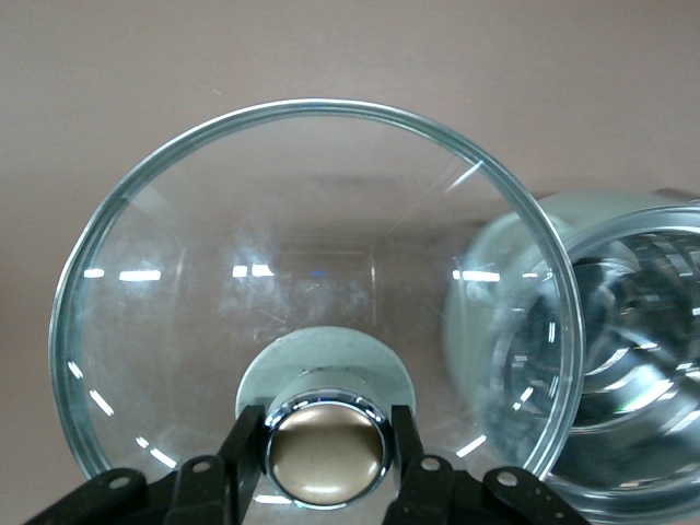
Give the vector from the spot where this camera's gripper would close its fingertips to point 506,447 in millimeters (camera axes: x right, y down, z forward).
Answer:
(89, 30, 51)

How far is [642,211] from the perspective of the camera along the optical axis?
25.8 centimetres

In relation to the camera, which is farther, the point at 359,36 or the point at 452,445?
the point at 359,36

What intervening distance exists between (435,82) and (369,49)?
6.4 cm

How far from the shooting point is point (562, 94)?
37.1cm

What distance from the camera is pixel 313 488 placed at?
136 mm

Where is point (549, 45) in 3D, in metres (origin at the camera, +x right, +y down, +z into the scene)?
(0.169, -0.192, 0.363)

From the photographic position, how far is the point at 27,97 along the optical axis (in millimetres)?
375

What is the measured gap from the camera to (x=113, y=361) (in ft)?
0.688

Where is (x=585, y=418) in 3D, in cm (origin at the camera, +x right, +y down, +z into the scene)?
(21.5, 14.0, 38.9)

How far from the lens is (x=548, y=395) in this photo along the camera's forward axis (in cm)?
20.6

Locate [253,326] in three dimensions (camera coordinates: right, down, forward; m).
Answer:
(-0.077, 0.045, 0.324)

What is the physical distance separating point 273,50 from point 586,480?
1.440ft

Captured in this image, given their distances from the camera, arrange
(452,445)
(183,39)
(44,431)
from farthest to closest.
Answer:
(44,431)
(183,39)
(452,445)

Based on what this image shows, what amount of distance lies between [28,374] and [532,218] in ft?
1.645

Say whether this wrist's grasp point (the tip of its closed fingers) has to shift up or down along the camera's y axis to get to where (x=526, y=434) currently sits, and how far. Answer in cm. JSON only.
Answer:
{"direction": "down", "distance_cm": 2.1}

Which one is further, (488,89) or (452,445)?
(488,89)

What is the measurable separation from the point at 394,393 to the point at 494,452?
9.2 cm

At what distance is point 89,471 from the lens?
0.610 ft

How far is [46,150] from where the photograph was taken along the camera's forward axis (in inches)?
15.15

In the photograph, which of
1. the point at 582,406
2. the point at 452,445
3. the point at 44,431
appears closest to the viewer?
the point at 452,445

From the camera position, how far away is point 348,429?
138 millimetres

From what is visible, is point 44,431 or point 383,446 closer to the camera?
point 383,446

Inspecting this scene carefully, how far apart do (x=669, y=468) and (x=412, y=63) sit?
1.308 feet

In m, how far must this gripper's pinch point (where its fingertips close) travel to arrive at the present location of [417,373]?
0.242

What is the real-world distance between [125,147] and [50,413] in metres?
0.295

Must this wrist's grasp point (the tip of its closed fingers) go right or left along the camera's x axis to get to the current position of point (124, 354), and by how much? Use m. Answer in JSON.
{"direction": "left", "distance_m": 0.106}
